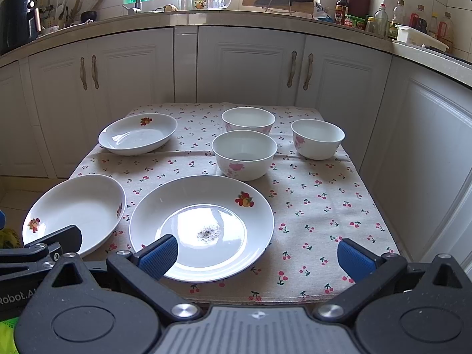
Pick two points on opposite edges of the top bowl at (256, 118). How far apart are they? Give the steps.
Actual size ≈ 11.4 cm
Edges: (222, 118), (274, 121)
Apparent size = sqrt((274 - 222)^2 + (121 - 118)^2) = 52 px
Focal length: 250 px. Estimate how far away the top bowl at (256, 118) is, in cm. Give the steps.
Depth = focal length * actual size / apparent size = 250 * 11.4 / 52 = 54.8 cm
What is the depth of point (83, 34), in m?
0.632
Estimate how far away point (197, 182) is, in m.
0.362
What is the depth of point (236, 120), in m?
0.548
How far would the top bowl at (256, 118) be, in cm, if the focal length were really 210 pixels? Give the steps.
Depth = focal length * actual size / apparent size = 210 * 11.4 / 52 = 46.0 cm
